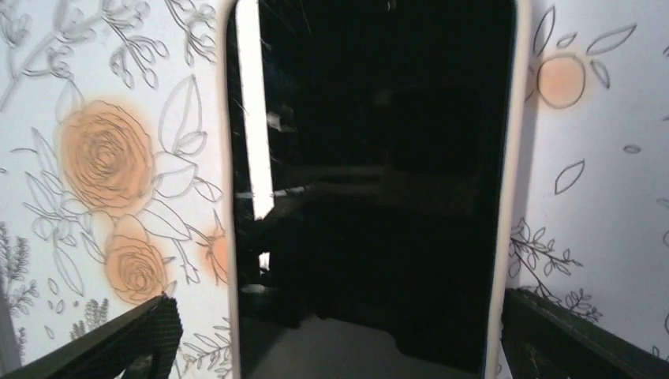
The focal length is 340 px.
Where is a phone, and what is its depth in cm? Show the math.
Position in the image: (375, 91)
Edges: (228, 189), (513, 189)
Size in the image = 513 - 228 = 285 px
True size ~ 7.6 cm
Depth = focal length * true size / size in the image = 340 * 7.6 / 285 = 9.1 cm
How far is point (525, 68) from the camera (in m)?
0.077
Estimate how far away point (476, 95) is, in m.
0.079
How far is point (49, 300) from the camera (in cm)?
13.4
